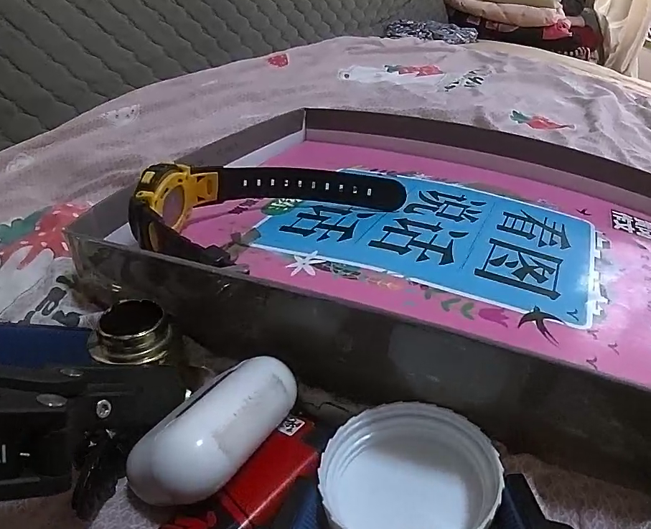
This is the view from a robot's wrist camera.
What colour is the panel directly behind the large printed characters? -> The panel is blue.
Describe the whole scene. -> A shallow box with a pink printed inside sits on patterned bedding, with a black and yellow watch resting across its edge. In front of it are a white ridged cap, a white capsule-shaped object and a gold-coloured metal fitting. Behind are a grey quilted panel and a pile of folded fabric.
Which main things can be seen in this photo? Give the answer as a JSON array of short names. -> ["wristwatch", "shallow open box", "white ridged cap", "white capsule-shaped object", "gold-coloured metal fitting", "patterned bedding", "grey quilted panel", "pile of folded fabric"]
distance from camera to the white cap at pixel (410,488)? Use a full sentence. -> Along the camera's viewing axis, the white cap at pixel (410,488) is 0.106 meters out.
